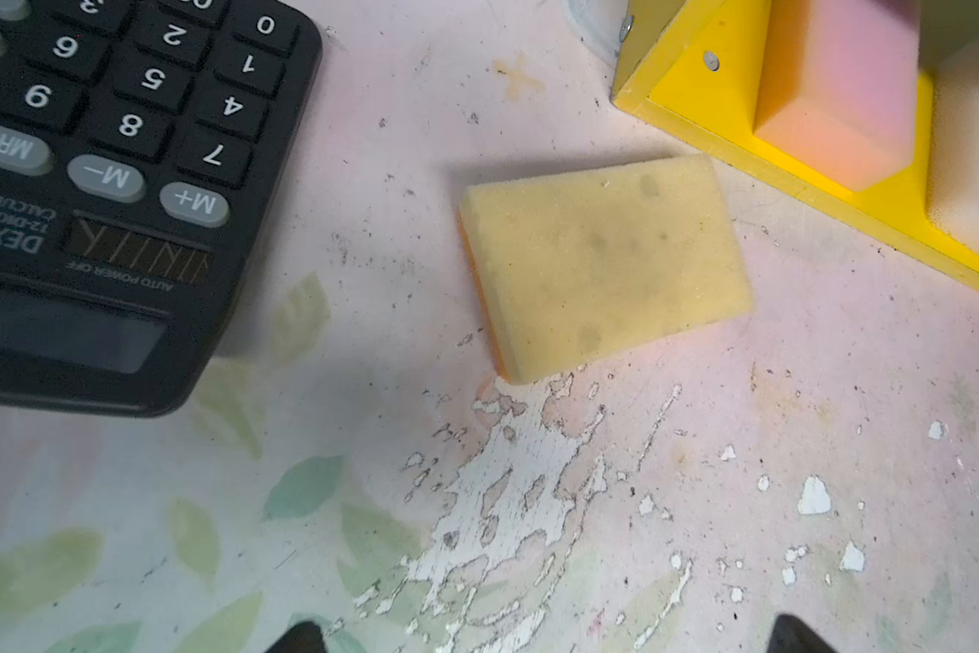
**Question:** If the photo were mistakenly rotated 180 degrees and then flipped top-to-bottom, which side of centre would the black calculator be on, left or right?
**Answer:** right

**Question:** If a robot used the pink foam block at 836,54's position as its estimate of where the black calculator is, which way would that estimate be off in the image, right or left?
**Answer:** right

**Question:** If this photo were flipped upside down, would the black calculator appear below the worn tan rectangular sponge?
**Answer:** yes

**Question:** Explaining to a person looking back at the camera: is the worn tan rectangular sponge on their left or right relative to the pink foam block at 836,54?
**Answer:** right

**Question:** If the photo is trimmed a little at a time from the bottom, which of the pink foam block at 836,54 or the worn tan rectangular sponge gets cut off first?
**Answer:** the worn tan rectangular sponge

